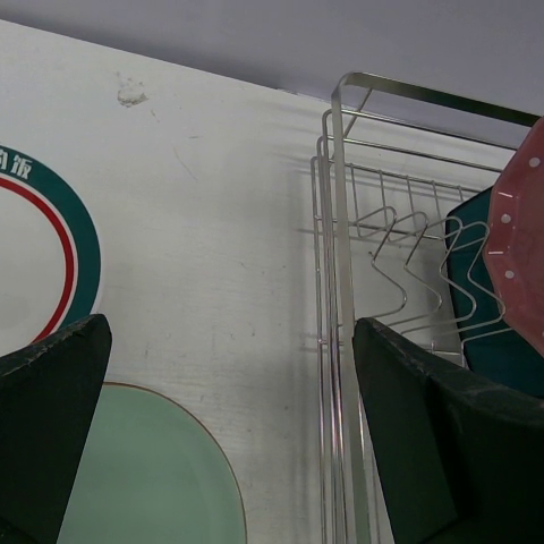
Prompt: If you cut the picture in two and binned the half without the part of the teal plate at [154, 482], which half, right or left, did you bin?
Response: right

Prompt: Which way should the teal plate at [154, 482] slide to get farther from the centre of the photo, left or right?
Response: left

